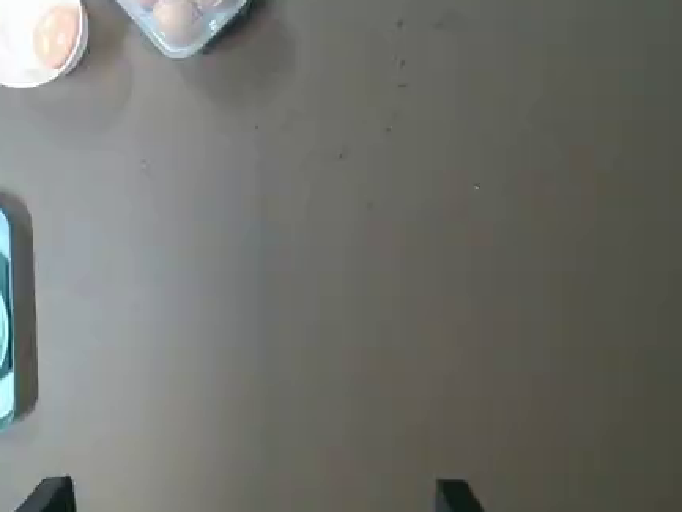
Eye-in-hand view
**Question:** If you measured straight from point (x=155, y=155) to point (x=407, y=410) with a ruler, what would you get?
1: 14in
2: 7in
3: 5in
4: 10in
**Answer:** 1

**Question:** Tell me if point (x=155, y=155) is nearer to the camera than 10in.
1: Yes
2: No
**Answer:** 2

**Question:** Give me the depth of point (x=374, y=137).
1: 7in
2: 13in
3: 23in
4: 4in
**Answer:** 3

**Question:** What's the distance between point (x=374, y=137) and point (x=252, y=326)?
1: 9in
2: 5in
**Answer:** 1

